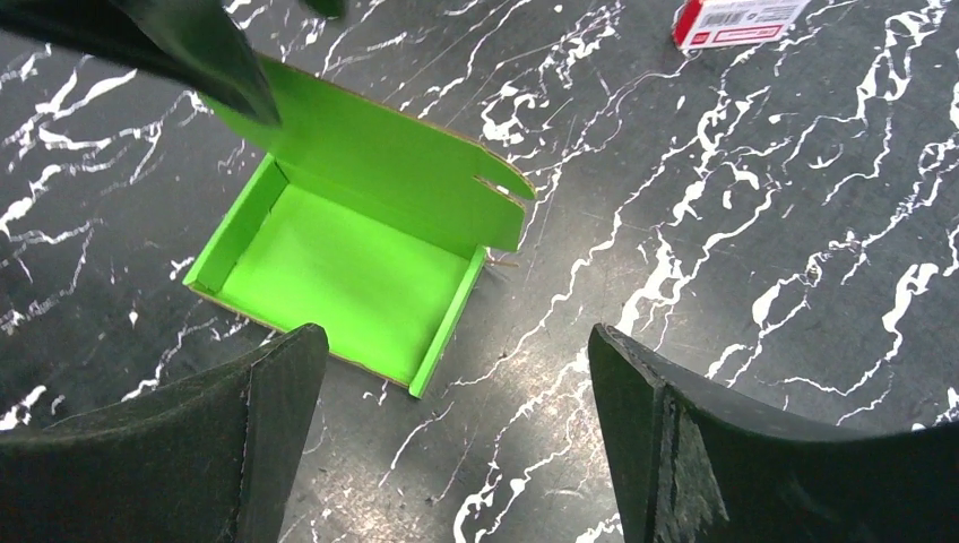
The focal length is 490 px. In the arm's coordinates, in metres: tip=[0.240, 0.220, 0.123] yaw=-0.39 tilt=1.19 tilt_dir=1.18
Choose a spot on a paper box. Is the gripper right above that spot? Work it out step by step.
Paper box: pixel (717, 23)
Where the gripper would land: (461, 378)
Error right in the picture: about 0.157 m
Error up in the picture: about 0.209 m
Picture right, in the arm's axes = (cos(yaw), sin(yaw)) = (cos(-0.39), sin(-0.39)) = (0.925, -0.380)
Picture up, in the arm's axes = (-sin(yaw), cos(yaw)) = (0.380, 0.925)
Move = error right * picture right + error up * picture up = 0.157 * (0.925, -0.380) + 0.209 * (0.380, 0.925) = (0.225, 0.134) m
Goal = tip + move = (0.240, 0.220) + (0.225, 0.134) = (0.465, 0.354) m
Distance to move = sqrt(0.225^2 + 0.134^2) = 0.262 m
Lined up (within 0.02 m)? 0.262 >= 0.02, so no
